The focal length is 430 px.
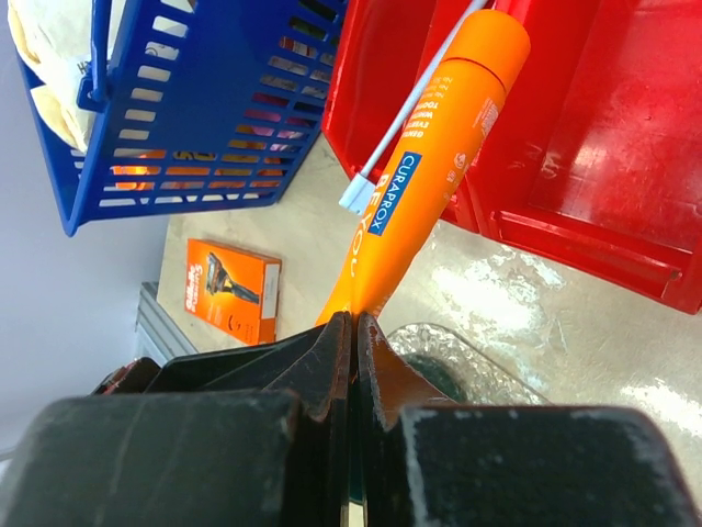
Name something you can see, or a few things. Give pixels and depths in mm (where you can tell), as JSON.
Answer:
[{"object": "white toothbrush", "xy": [414, 98]}, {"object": "red bin", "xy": [614, 165], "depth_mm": 249}, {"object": "orange toothpaste tube", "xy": [433, 165], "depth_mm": 146}]

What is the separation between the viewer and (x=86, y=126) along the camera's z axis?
0.920 feet

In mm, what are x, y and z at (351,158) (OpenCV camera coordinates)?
(-6, -84, 326)

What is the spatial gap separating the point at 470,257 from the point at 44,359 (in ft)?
2.30

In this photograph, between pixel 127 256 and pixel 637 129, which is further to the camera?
pixel 127 256

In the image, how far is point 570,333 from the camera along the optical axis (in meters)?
0.27

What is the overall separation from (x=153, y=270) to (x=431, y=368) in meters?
0.58

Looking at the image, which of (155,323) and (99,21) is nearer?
(99,21)

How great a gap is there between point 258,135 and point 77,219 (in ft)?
0.51

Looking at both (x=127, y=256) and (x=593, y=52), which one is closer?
(x=593, y=52)

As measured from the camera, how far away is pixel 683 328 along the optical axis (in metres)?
0.23

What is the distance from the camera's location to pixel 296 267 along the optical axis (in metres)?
0.46

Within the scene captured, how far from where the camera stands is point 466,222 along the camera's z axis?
0.911 feet

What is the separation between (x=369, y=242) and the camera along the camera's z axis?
0.15m

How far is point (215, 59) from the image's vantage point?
29.2cm

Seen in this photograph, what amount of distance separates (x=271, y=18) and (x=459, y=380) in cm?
29.1

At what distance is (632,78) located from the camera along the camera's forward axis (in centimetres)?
24.1

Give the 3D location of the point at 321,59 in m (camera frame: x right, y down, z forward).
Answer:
(-0.030, -0.169, 0.345)
